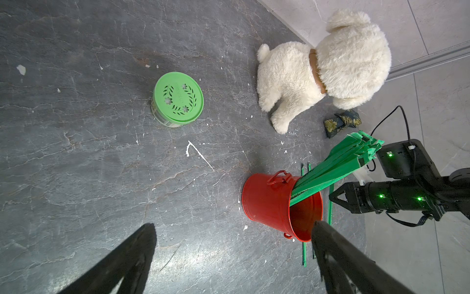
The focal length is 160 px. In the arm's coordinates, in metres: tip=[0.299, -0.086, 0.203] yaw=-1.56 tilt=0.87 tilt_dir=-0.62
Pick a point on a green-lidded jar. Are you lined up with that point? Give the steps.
Green-lidded jar: pixel (178, 98)
Spot straight below the gripper: (163, 198)
Offset right in the picture ~ -0.001 m
Offset up in the picture ~ 0.128 m
Picture right, in the arm's axes = (cos(yaw), sin(yaw)) = (cos(-1.56), sin(-1.56)) = (0.011, -1.000)
Picture up, in the arm's axes = (-sin(yaw), cos(yaw)) = (1.000, 0.011)
Move = offset right * picture right + offset up * picture up = -0.001 * (0.011, -1.000) + 0.128 * (1.000, 0.011) = (0.128, 0.002) m
Target = tip + move = (0.299, -0.086) + (0.128, 0.002) = (0.427, -0.084) m
Distance to move = sqrt(0.128**2 + 0.002**2) = 0.128 m
Lined up (within 0.02 m)? 0.128 >= 0.02, so no
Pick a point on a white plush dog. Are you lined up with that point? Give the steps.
White plush dog: pixel (350, 62)
Spot straight below the gripper: (163, 198)
Offset right in the picture ~ 0.231 m
Offset up in the picture ~ 0.197 m
Picture right, in the arm's axes = (cos(yaw), sin(yaw)) = (cos(-1.56), sin(-1.56)) = (0.011, -1.000)
Picture up, in the arm's axes = (-sin(yaw), cos(yaw)) = (1.000, 0.011)
Move = offset right * picture right + offset up * picture up = 0.231 * (0.011, -1.000) + 0.197 * (1.000, 0.011) = (0.200, -0.229) m
Target = tip + move = (0.299, -0.086) + (0.200, -0.229) = (0.499, -0.315) m
Distance to move = sqrt(0.200**2 + (-0.229)**2) = 0.304 m
Lined up (within 0.02 m)? 0.304 >= 0.02, so no
